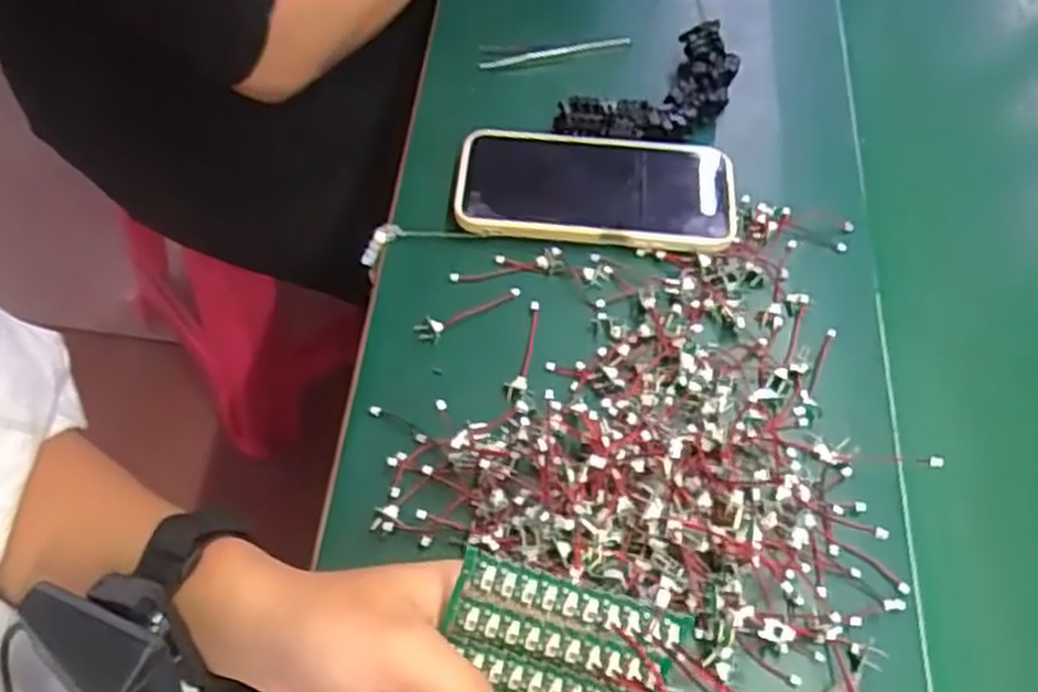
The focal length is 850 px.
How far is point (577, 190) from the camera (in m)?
0.516
